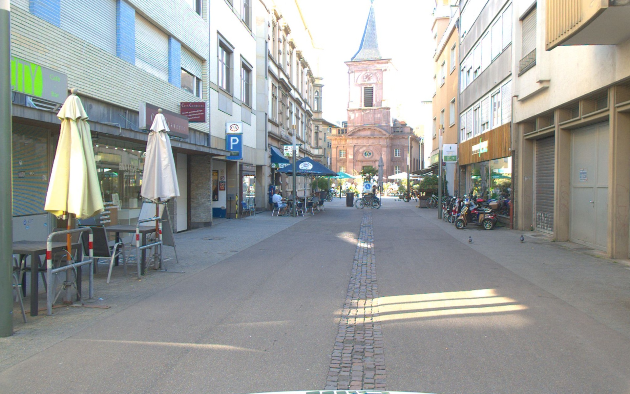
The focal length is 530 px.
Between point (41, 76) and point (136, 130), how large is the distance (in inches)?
210

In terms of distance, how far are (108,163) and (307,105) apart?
36.3 meters

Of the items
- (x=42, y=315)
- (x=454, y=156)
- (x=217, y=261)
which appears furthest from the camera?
(x=454, y=156)

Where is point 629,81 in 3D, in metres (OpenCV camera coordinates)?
(6.55, -2.27, 11.23)

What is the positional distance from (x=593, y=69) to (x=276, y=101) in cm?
2456

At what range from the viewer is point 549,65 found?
15.5 meters

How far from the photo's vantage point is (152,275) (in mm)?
9298

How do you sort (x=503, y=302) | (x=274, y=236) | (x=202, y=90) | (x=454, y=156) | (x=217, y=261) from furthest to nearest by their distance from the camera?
(x=454, y=156)
(x=202, y=90)
(x=274, y=236)
(x=217, y=261)
(x=503, y=302)

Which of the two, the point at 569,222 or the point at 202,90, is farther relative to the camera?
the point at 202,90

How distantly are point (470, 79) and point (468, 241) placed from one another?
48.2 feet

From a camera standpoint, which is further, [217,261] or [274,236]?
[274,236]

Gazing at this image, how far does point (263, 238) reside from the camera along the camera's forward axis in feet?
52.8

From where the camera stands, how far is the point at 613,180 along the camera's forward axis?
11813 millimetres

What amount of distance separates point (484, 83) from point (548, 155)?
7901 mm

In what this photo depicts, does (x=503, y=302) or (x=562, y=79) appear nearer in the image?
(x=503, y=302)

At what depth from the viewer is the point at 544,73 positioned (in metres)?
15.5

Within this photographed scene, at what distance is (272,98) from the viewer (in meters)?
33.9

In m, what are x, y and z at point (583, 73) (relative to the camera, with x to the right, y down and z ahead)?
(6.56, -2.87, 13.20)

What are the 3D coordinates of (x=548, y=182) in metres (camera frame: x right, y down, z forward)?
(7.54, -0.36, 17.50)

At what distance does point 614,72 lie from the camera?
11.5 metres

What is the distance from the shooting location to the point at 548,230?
17.5 metres

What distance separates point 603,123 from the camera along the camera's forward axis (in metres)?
13.2

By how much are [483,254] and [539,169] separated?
7449 millimetres
